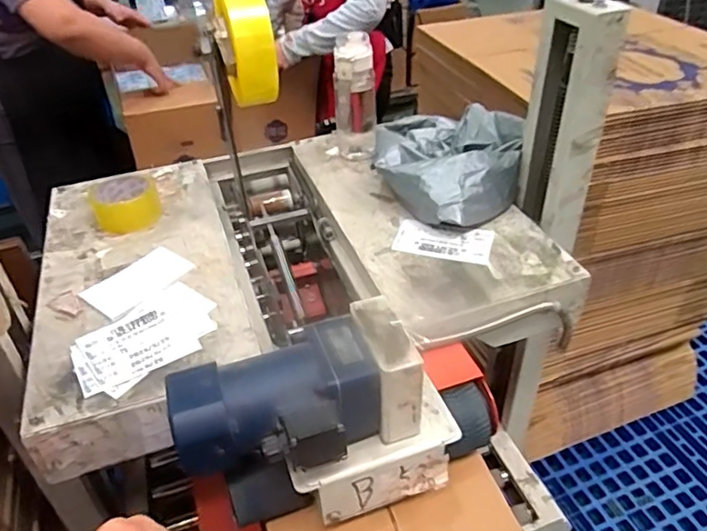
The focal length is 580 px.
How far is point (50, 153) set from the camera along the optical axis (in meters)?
1.577

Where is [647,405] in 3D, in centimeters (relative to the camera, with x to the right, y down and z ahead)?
(74.7, 35.5, 146.9)

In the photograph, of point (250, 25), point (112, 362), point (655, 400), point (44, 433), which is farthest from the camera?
point (655, 400)

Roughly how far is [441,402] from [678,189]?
736 mm

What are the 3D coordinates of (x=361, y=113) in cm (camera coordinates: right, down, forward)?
(1.4, -28.0, 106.3)

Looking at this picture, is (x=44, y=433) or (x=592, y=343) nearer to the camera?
(x=44, y=433)

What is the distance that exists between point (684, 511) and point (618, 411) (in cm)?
24.8

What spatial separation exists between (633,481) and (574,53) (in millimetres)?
1090

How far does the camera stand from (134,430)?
2.061 feet

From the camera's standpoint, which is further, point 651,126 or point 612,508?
point 612,508

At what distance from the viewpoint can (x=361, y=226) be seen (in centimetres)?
83.8

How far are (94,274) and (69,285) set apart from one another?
0.111 feet

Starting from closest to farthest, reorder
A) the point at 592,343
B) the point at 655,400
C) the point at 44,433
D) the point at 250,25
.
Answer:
the point at 44,433
the point at 250,25
the point at 592,343
the point at 655,400

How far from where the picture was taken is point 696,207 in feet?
3.675

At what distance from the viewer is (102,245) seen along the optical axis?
2.741 ft

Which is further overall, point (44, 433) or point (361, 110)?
point (361, 110)

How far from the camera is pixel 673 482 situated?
1.347 m

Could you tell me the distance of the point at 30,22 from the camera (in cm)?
129.8

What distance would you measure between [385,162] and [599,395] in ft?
2.944

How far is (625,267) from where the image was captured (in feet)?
3.850

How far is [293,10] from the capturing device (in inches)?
71.47

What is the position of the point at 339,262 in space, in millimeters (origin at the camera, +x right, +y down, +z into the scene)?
(-21, -5, 866)

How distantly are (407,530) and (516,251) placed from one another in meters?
0.377
